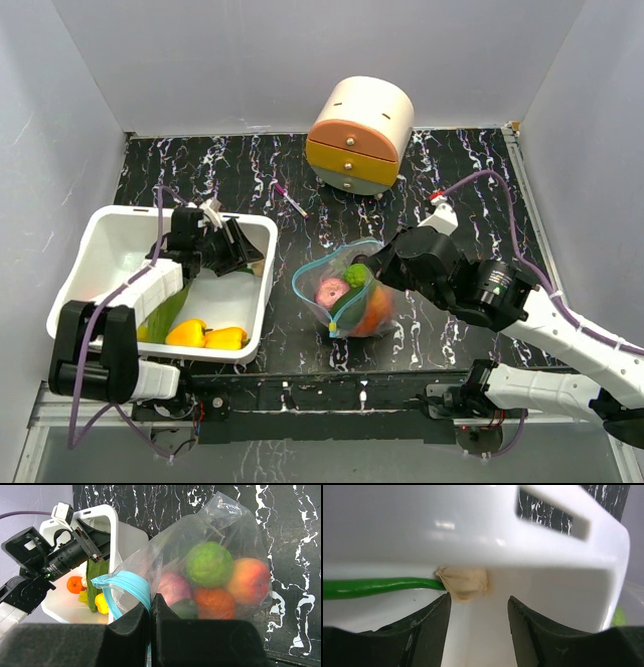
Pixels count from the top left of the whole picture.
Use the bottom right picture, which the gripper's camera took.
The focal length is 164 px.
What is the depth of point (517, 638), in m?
0.106
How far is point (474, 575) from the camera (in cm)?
16.2
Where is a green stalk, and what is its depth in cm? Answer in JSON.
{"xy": [379, 586], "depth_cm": 13.9}
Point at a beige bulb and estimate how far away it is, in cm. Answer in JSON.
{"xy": [463, 584], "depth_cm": 15.9}
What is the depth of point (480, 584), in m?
0.167
